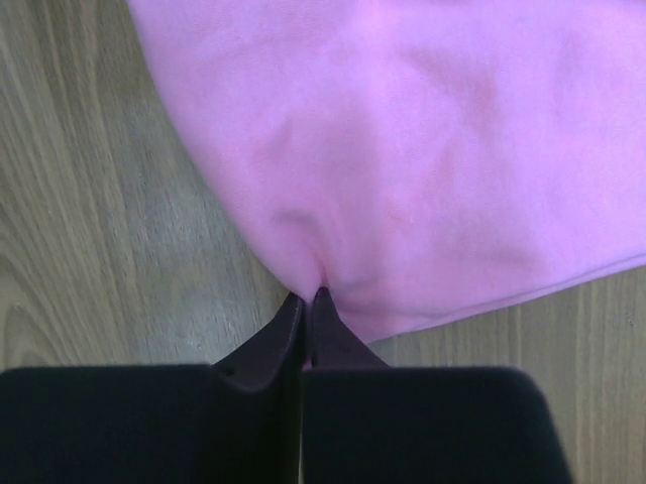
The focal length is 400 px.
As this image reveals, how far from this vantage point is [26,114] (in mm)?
136

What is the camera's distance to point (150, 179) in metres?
0.142

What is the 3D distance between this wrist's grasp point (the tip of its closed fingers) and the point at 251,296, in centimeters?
2.3

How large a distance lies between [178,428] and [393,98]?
123mm

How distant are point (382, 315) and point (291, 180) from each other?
0.061 metres

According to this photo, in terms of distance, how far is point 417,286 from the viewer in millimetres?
147

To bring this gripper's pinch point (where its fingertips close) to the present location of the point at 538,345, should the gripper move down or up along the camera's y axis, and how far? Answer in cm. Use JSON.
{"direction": "down", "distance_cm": 2.2}

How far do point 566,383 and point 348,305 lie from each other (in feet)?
0.335

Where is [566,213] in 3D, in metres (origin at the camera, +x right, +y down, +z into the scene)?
(0.086, -0.011, 0.141)

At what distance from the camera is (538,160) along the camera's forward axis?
13.7cm

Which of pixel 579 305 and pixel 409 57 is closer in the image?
pixel 409 57

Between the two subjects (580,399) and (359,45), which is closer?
(359,45)

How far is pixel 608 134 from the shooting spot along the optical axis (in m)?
0.135

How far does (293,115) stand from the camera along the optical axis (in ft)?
0.434

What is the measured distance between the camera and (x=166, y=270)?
15.0 centimetres

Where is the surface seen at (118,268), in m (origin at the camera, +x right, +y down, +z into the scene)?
(-0.079, 0.009, 0.150)

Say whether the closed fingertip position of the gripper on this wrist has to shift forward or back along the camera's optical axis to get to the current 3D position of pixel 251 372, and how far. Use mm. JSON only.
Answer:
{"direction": "back", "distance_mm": 75}

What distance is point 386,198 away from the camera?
139 mm

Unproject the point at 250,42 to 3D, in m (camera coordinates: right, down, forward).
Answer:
(-0.024, -0.065, 0.127)

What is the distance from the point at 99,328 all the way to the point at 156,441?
148mm

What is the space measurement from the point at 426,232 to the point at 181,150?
0.302 feet

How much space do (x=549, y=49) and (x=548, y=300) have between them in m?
0.092

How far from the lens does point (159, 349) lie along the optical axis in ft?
0.519

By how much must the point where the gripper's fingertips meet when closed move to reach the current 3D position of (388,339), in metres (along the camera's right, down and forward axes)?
(0.031, 0.019, 0.010)
